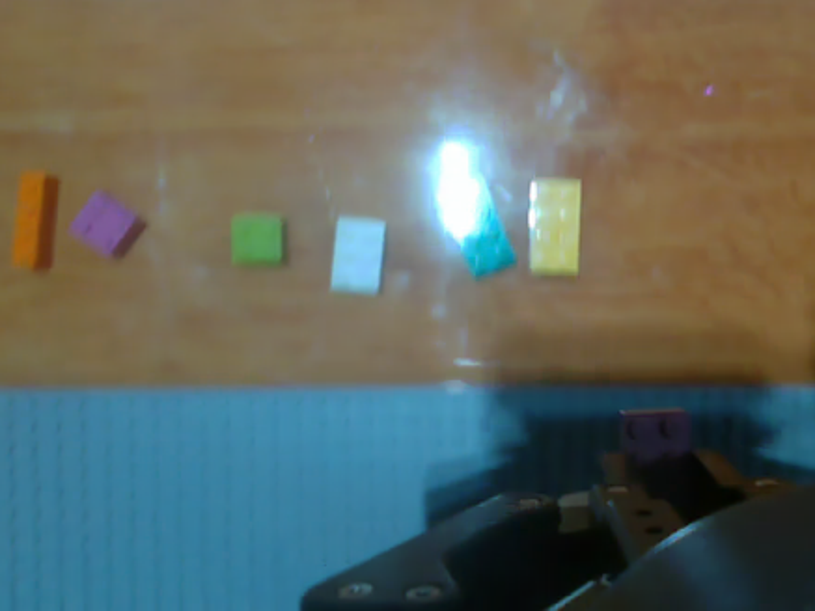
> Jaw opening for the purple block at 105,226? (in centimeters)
1.9 cm
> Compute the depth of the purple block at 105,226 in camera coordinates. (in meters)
0.278 m
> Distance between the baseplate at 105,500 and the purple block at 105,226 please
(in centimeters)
9.3 cm
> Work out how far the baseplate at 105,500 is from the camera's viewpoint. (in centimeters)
28.8 cm
